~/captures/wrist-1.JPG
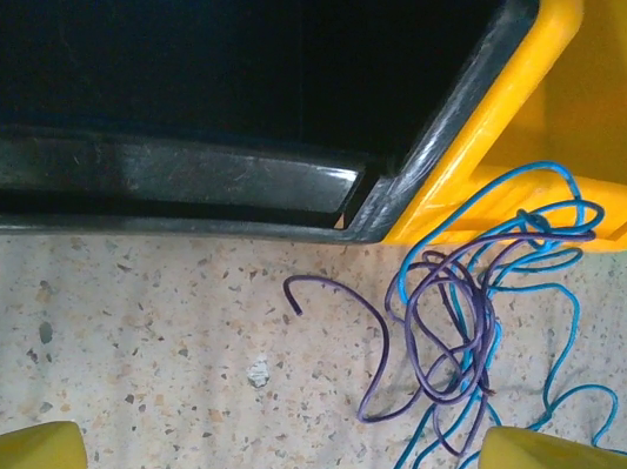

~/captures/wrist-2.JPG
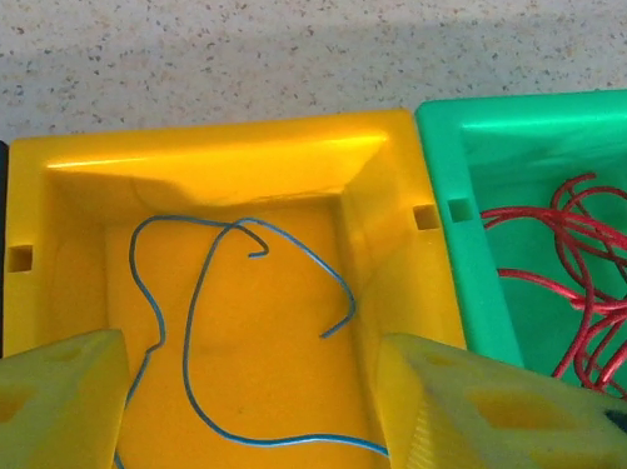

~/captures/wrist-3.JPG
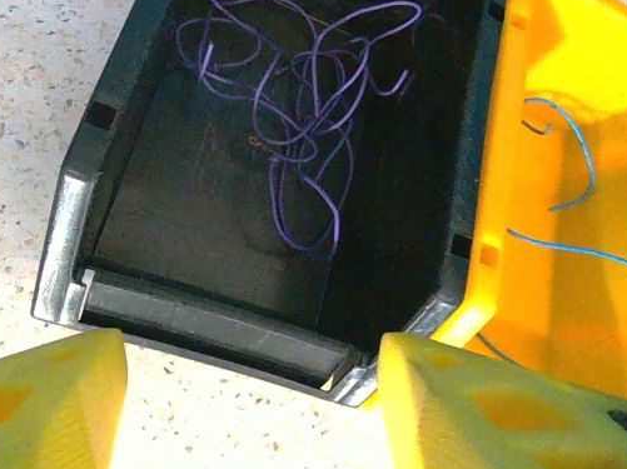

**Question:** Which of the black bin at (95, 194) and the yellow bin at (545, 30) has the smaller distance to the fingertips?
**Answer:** the black bin

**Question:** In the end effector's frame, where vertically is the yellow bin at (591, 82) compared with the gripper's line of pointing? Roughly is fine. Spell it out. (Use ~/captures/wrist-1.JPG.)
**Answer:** up by six centimetres

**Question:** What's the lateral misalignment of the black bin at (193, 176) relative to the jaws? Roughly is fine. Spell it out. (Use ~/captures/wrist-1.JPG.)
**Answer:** left by two centimetres

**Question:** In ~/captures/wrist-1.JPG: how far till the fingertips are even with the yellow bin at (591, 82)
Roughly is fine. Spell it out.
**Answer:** thirteen centimetres

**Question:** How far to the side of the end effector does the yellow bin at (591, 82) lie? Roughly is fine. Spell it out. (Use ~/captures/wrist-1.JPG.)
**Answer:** right by twelve centimetres

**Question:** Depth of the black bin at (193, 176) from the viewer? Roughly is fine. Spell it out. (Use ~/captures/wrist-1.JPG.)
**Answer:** ten centimetres

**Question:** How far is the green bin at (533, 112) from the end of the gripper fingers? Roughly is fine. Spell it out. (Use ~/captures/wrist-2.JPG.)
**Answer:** twelve centimetres

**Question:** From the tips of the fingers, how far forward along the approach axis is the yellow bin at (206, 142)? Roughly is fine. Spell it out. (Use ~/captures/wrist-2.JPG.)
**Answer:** six centimetres

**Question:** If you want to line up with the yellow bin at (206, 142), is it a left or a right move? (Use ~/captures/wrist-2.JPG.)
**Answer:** left

